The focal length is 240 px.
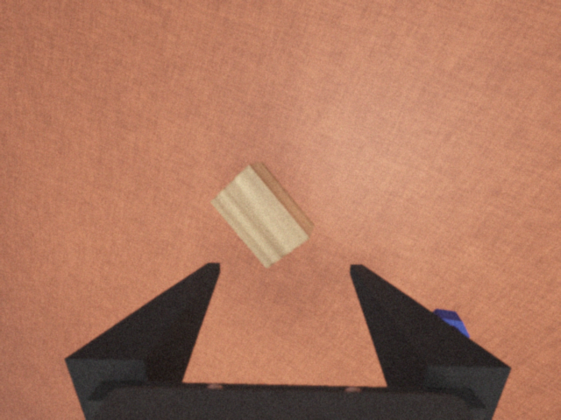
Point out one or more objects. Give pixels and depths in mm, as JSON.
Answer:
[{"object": "block", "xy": [263, 213], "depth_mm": 141}]

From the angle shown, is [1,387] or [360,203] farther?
[1,387]

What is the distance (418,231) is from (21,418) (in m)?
0.558

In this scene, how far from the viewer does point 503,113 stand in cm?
12.4

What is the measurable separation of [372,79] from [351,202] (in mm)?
71

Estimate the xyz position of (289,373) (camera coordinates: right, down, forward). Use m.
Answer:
(0.008, 0.135, 0.202)

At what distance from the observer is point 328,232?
6.41 inches

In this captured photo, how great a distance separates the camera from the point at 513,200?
0.436 ft

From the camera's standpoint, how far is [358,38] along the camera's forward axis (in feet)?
0.431

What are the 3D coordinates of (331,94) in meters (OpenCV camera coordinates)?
(0.030, -0.067, 0.142)

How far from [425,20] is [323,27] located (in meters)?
0.051

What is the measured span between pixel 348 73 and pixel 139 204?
0.581ft

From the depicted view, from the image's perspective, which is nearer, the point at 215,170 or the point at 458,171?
the point at 458,171

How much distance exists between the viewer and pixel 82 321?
0.251 m

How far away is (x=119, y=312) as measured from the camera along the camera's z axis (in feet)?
0.768

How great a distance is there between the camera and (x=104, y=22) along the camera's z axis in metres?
0.164

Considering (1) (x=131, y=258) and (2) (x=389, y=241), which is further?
(1) (x=131, y=258)

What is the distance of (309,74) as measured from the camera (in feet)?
0.465
